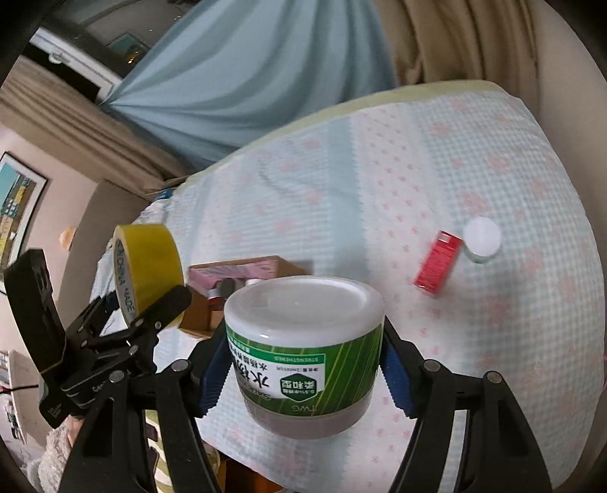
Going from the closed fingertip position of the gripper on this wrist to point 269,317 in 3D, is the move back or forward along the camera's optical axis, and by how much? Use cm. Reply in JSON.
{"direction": "back", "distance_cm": 5.0}

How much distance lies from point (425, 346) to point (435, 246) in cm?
16.0

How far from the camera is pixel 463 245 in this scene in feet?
1.09

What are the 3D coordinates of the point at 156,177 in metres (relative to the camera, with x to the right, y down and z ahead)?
(-0.812, -0.436, 1.042)

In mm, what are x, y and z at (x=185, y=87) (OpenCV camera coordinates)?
(-524, -748, 730)

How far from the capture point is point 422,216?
0.39 meters

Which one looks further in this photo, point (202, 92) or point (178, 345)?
point (202, 92)

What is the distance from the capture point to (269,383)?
7.3 centimetres

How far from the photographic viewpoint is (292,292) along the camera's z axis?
0.336 ft

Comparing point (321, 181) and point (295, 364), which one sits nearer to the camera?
point (295, 364)

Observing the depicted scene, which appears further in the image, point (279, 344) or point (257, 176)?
point (257, 176)

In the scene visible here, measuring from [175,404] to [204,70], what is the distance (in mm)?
1081

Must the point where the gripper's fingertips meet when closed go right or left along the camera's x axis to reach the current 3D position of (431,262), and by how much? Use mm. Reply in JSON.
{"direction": "right", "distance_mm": 198}

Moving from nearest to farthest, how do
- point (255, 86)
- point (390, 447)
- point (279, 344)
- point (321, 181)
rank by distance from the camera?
point (279, 344)
point (390, 447)
point (321, 181)
point (255, 86)

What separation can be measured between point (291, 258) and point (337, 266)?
0.368 feet

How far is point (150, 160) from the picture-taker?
3.289ft

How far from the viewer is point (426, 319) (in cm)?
33.2

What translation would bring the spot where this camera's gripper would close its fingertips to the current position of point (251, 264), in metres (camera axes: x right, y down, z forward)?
(-0.105, -0.020, 0.331)

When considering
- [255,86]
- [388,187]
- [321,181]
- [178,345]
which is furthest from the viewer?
[255,86]

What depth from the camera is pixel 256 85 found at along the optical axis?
0.75m

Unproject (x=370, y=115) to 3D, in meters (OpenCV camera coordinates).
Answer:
(0.183, -0.384, 0.533)

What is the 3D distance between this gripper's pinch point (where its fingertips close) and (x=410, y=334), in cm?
28.6

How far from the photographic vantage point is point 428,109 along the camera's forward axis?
0.44 metres

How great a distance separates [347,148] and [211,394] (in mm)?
584

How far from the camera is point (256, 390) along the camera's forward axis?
0.252ft

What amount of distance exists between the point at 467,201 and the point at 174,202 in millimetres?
1153

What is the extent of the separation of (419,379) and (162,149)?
144.7 centimetres
